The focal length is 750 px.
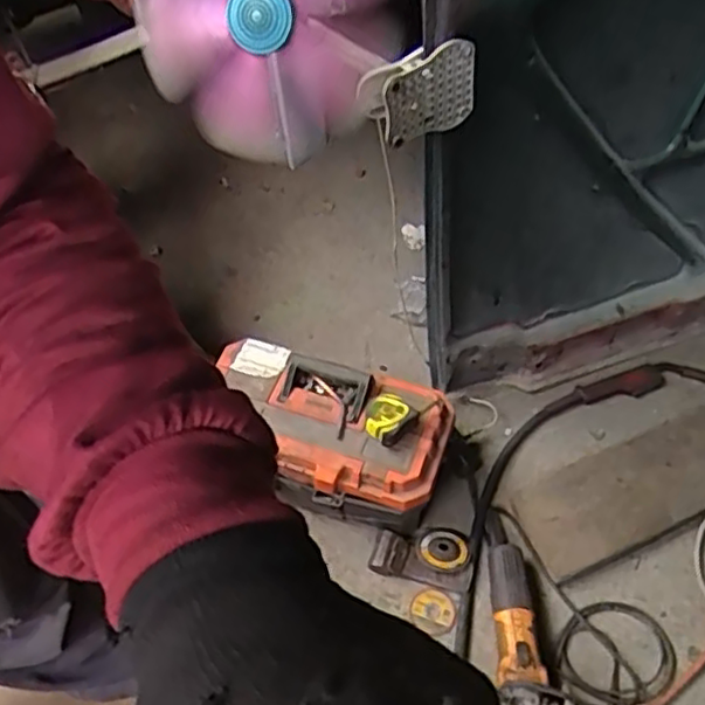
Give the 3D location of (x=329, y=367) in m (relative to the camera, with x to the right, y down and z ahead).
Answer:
(-0.037, 0.024, 1.181)

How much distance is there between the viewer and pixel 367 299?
5.096 ft

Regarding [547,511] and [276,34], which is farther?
[547,511]

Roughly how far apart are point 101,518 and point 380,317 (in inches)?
50.26

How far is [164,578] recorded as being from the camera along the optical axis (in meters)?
0.225

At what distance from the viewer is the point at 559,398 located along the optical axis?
1.412m

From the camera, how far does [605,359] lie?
1.436 metres

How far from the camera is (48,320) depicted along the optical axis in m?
0.286

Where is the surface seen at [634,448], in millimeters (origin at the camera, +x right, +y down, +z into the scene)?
(487, 166, 1308)

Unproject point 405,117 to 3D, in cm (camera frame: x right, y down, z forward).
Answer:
(6.3, -28.3, 90.0)

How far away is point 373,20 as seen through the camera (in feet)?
2.851

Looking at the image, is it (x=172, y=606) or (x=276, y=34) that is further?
(x=276, y=34)

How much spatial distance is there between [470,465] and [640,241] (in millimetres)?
490

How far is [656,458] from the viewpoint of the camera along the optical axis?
50.90 inches

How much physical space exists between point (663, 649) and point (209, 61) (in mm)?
1040

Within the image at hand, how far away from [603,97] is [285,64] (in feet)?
1.431

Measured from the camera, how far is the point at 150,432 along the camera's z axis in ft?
0.813

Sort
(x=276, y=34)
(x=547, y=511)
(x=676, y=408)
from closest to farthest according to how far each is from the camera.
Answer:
(x=276, y=34) → (x=547, y=511) → (x=676, y=408)

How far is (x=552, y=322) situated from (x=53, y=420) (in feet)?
3.861

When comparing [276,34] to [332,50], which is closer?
[276,34]

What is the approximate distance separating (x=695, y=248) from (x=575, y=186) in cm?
36.9

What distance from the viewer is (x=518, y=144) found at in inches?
41.60

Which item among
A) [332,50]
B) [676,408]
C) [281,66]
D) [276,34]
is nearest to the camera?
[276,34]
